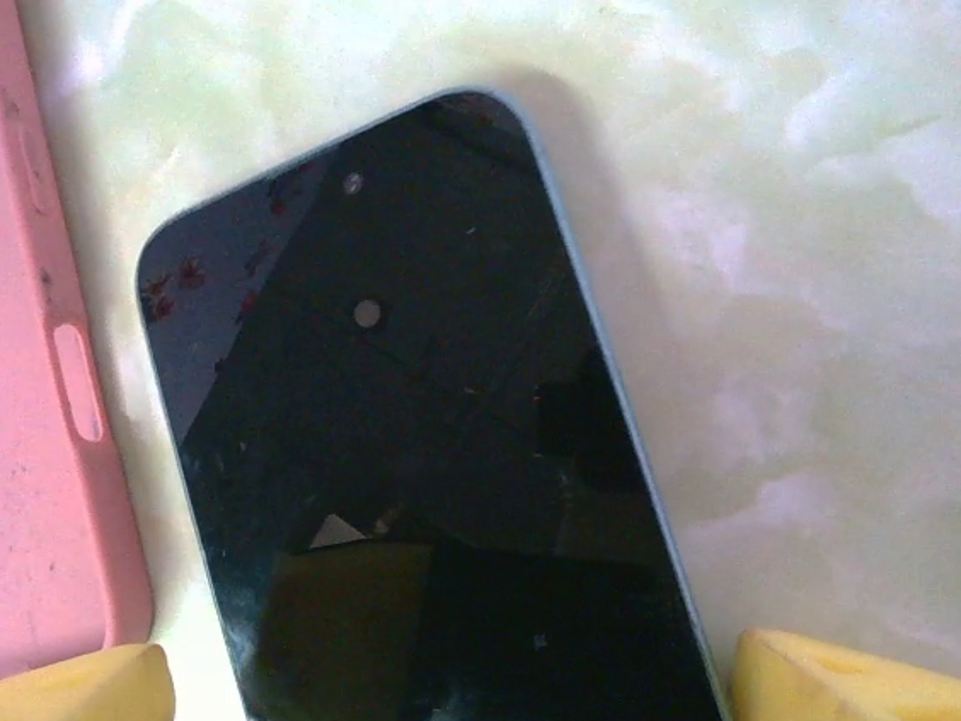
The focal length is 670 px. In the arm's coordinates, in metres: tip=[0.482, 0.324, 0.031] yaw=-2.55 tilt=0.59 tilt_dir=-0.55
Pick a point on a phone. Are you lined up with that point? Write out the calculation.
Phone: pixel (454, 604)
Where the gripper would land: (454, 665)
Error right in the image ≈ 0.001 m
Error up in the image ≈ 0.008 m
Image right, in the arm's axes = (cos(yaw), sin(yaw)) = (cos(-2.55), sin(-2.55)) = (-0.830, -0.558)
Image up, in the arm's axes = (-sin(yaw), cos(yaw)) = (0.558, -0.830)
Move = error right × image right + error up × image up = 0.001 × (-0.830, -0.558) + 0.008 × (0.558, -0.830) = (0.004, -0.007) m
Goal = tip + move = (0.482, 0.324) + (0.004, -0.007) = (0.486, 0.317) m
Distance to move = √(0.004² + (-0.007)²) = 0.008 m
Lined up (within 0.02 m)? 0.008 < 0.02, so yes
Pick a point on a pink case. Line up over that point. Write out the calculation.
Pink case: pixel (14, 546)
Where the gripper would land: (454, 665)
Error right in the image ≈ -0.090 m
Error up in the image ≈ 0.015 m
Image right, in the arm's axes = (cos(yaw), sin(yaw)) = (cos(-2.55), sin(-2.55)) = (-0.830, -0.558)
Image up, in the arm's axes = (-sin(yaw), cos(yaw)) = (0.558, -0.830)
Move = error right × image right + error up × image up = -0.090 × (-0.830, -0.558) + 0.015 × (0.558, -0.830) = (0.083, 0.038) m
Goal = tip + move = (0.482, 0.324) + (0.083, 0.038) = (0.565, 0.362) m
Distance to move = √(0.083² + 0.038²) = 0.091 m
Already lined up (within 0.02 m)? 0.091 ≥ 0.02, so no
